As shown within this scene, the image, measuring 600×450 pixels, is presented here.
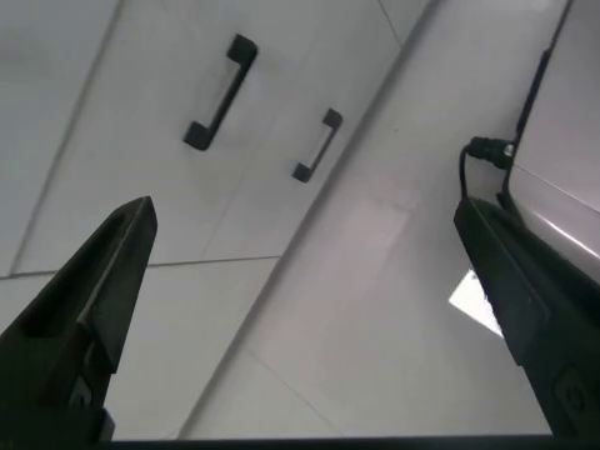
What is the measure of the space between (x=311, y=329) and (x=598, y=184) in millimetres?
502

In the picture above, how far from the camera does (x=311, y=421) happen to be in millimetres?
754

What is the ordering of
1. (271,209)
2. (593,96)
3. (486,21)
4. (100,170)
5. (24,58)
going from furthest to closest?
(486,21)
(271,209)
(593,96)
(100,170)
(24,58)

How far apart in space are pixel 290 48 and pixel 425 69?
1.347ft

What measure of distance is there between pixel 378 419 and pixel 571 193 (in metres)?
0.482

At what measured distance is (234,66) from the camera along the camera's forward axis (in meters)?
0.345

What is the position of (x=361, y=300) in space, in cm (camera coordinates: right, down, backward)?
(10.9, 13.5, -73.2)

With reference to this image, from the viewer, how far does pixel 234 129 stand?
388mm

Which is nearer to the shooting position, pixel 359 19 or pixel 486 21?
pixel 359 19

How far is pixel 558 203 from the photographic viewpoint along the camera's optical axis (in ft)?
1.409

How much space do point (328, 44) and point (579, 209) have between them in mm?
307

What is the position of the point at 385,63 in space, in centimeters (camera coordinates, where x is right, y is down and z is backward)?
(11.9, -22.7, -58.2)

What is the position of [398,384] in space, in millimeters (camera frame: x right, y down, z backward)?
(165, 270, -695)

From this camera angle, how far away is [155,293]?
43.2 cm

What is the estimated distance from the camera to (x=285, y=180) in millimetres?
524

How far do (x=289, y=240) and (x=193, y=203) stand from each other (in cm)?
25.3

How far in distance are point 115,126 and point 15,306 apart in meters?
0.155

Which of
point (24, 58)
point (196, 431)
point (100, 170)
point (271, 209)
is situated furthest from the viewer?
point (196, 431)

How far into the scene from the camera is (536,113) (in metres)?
0.442

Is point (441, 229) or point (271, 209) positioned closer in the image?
point (271, 209)

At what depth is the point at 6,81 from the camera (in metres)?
0.212

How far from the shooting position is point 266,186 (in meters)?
0.494

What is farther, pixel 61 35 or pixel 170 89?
pixel 170 89
